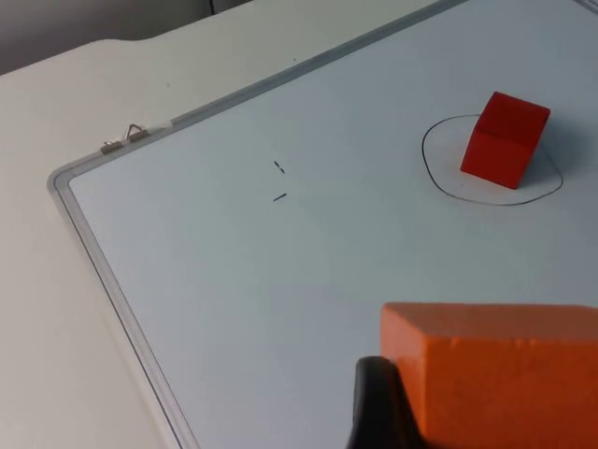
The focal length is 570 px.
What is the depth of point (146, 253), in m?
0.464
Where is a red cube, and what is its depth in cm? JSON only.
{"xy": [503, 142], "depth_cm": 45.0}
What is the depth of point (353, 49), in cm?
60.8
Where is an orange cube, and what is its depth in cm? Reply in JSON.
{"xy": [497, 376], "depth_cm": 9.2}
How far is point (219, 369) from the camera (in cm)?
40.7
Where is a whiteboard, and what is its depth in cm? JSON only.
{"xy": [252, 294], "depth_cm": 43.9}
